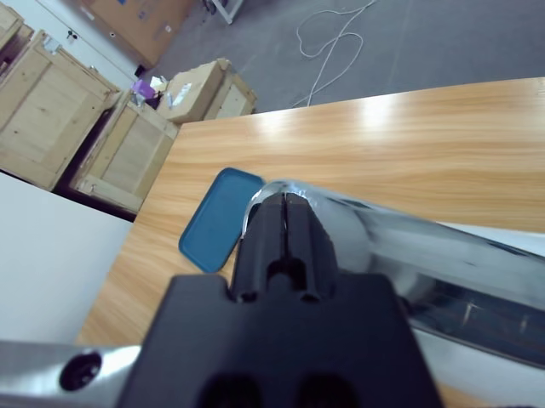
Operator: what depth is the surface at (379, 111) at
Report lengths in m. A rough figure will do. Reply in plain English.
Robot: The depth is 0.5 metres.
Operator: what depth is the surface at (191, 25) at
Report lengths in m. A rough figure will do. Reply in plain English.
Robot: The depth is 3.7 metres.
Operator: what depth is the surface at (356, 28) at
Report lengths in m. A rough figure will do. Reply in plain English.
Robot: The depth is 1.8 metres.
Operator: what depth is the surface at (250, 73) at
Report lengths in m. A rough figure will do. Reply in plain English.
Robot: The depth is 2.3 metres.
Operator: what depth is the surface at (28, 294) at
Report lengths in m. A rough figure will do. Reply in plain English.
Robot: The depth is 0.6 metres.
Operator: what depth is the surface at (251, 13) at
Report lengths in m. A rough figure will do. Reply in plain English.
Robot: The depth is 2.8 metres.
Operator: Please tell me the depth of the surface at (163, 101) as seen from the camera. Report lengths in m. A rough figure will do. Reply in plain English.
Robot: Depth: 1.3 metres.
